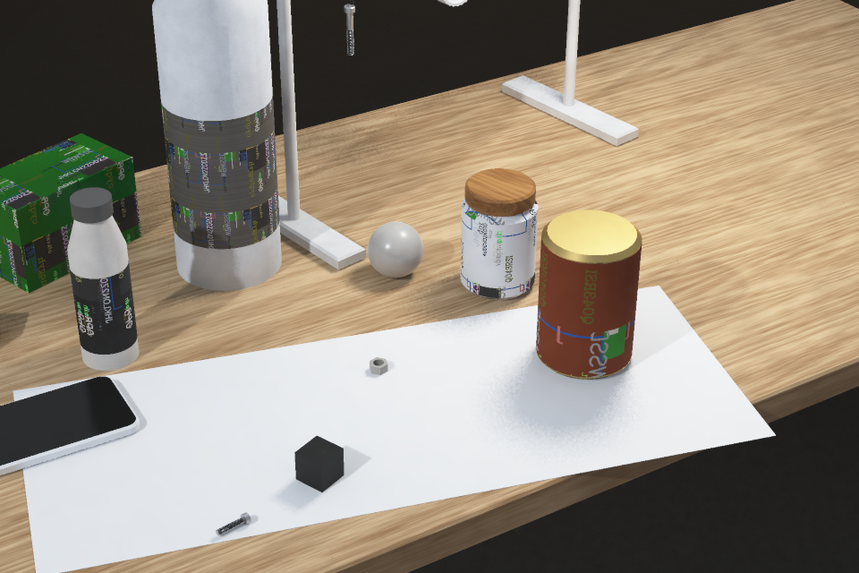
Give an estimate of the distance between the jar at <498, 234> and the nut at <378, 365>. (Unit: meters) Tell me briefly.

Approximately 0.15 m.

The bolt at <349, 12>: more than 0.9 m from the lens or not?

Yep

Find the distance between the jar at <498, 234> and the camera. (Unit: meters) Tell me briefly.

Estimated at 1.24 m.

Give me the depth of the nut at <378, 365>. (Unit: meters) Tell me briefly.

Approximately 1.19 m.

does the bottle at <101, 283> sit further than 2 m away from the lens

Nope

